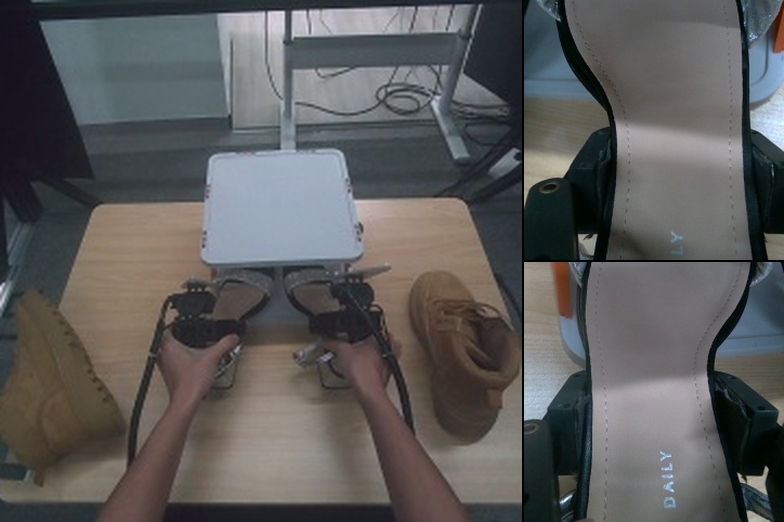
Operator: distance camera the sandal near (652, 396)
(1) 8.7 cm
(2) 5.3 cm
Robot: (1)
Operator: I'd like to know which is nearer the camera: the spot at pixel (623, 508) or the spot at pixel (783, 341).
(1) the spot at pixel (783, 341)
(2) the spot at pixel (623, 508)
Robot: (2)
Operator: In the actual world, the sandal near (652, 396) is how far from the spot at pixel (673, 431)?
Robot: 1.5 cm.
Operator: Find the depth of the spot at pixel (586, 391).
(1) 8.8 cm
(2) 4.3 cm
(3) 18.0 cm
(4) 2.1 cm
Robot: (1)
Operator: Find the depth of the spot at pixel (778, 322).
(1) 37.8 cm
(2) 19.4 cm
Robot: (2)
